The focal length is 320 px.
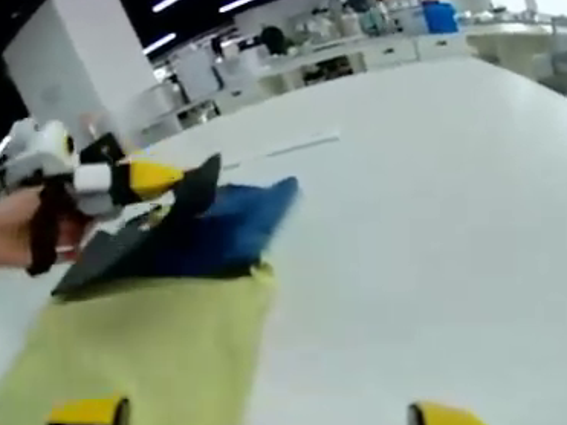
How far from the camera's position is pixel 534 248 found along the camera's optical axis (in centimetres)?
18.1

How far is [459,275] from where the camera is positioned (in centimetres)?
19.1

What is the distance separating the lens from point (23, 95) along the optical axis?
2.396 metres

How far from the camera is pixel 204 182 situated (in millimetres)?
293

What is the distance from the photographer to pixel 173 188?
27.6 centimetres

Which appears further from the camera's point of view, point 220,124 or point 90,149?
point 90,149

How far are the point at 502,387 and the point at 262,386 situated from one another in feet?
0.454

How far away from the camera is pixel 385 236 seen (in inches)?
10.01

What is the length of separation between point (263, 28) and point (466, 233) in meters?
6.775

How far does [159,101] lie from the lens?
2.500m

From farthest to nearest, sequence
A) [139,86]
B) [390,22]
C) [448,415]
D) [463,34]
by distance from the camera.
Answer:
1. [390,22]
2. [139,86]
3. [463,34]
4. [448,415]

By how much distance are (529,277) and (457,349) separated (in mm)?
76

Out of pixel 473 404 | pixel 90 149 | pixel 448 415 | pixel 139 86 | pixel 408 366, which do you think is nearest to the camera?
pixel 448 415

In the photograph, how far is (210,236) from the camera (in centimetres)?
32.7

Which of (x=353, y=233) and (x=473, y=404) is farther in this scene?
(x=353, y=233)

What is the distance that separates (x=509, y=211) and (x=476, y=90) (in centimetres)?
41.7

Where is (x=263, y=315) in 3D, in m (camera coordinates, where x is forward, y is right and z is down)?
(0.223, -0.014, 0.074)

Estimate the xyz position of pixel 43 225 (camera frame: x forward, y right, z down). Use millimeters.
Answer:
(233, -216, 5)

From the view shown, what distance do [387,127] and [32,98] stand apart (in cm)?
349.5

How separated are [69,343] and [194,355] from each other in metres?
0.178

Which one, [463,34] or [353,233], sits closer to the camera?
[353,233]

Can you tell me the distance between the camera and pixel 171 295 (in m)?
0.278

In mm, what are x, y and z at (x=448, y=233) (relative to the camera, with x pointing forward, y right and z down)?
(229, 130, 13)
